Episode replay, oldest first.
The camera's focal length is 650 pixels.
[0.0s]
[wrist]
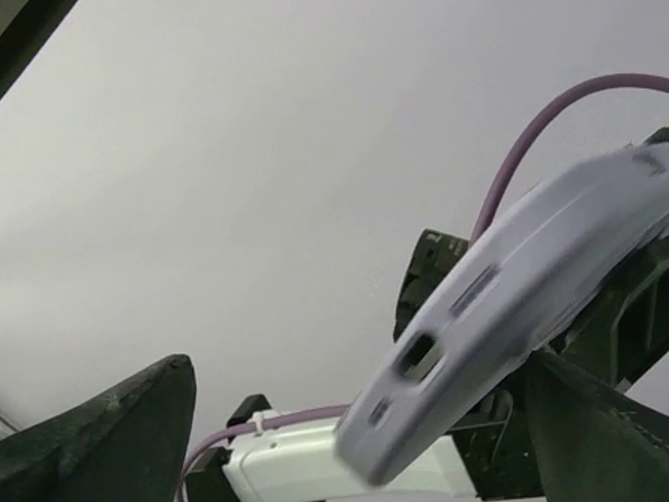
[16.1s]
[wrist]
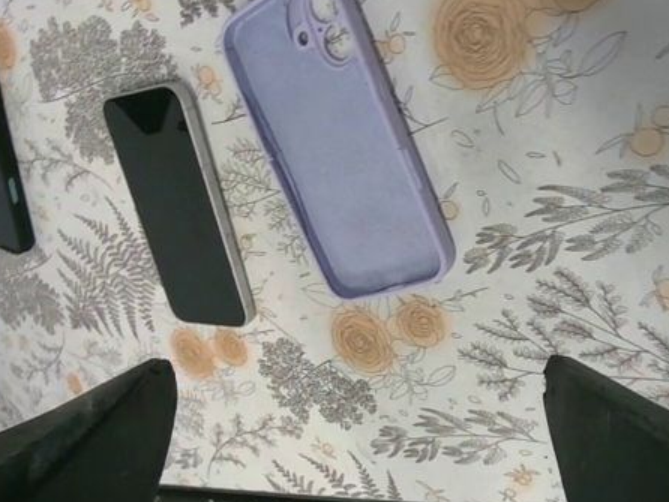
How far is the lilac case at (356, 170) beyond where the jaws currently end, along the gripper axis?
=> Still 16.3 cm.
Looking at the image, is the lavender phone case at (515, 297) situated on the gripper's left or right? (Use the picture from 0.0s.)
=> Should be right.
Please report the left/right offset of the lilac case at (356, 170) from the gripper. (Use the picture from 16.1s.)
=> Roughly 0.2 cm left.
